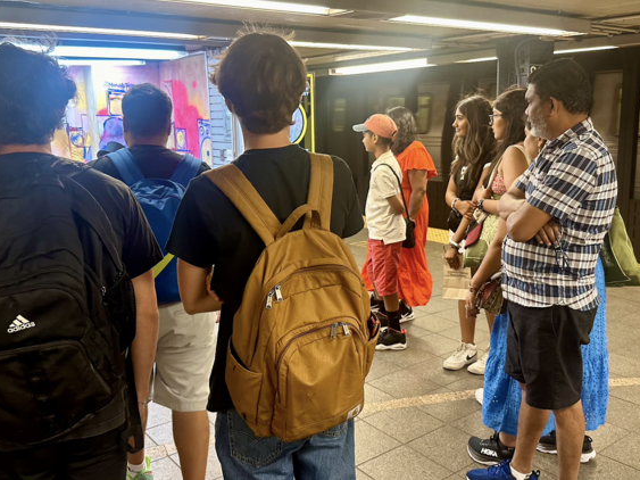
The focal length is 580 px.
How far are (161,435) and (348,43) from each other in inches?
154

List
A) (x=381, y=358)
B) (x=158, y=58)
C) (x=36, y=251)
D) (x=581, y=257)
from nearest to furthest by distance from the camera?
1. (x=36, y=251)
2. (x=581, y=257)
3. (x=381, y=358)
4. (x=158, y=58)

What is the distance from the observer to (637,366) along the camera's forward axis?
13.4 feet

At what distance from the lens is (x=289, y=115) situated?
4.74 ft

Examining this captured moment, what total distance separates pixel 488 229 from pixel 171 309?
174 cm

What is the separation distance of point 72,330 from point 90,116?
6221 mm

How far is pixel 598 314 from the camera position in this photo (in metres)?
2.72

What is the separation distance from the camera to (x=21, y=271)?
1.23m

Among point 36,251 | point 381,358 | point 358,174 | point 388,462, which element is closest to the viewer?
point 36,251

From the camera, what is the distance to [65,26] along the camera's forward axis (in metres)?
3.94

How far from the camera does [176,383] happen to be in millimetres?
2318

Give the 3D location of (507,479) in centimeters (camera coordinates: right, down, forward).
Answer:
(79, 101, 247)

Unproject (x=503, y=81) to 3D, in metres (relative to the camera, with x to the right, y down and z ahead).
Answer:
(1.79, -1.55, 5.77)

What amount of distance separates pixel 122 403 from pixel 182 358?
0.88m

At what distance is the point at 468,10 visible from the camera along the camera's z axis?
408cm

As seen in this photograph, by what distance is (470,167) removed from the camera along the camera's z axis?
3.76 metres

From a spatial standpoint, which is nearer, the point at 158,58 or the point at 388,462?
the point at 388,462

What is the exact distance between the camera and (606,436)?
314 centimetres

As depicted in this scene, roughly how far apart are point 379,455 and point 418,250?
2.11 meters

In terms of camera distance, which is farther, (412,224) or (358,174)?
(358,174)

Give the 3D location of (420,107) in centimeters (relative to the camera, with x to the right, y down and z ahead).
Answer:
(155, -206, 911)

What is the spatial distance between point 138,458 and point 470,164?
2605 mm
